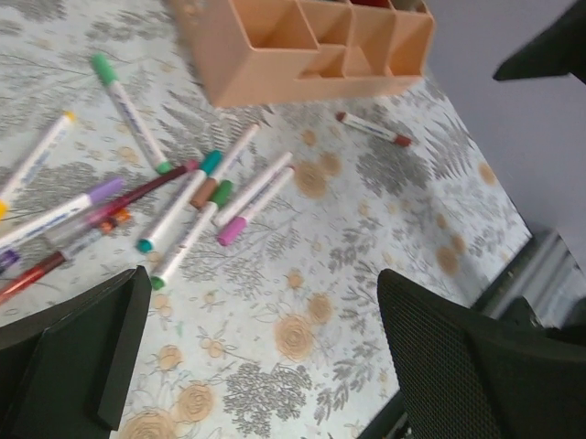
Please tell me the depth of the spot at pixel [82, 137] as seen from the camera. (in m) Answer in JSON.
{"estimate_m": 0.317}

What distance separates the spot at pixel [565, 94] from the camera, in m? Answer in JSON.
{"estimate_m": 0.639}

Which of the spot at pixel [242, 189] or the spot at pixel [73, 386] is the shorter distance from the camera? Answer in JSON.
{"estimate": "spot at pixel [73, 386]"}

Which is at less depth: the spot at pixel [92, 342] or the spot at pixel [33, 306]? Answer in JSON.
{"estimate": "spot at pixel [92, 342]"}

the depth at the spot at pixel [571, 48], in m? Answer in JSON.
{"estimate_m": 0.280}

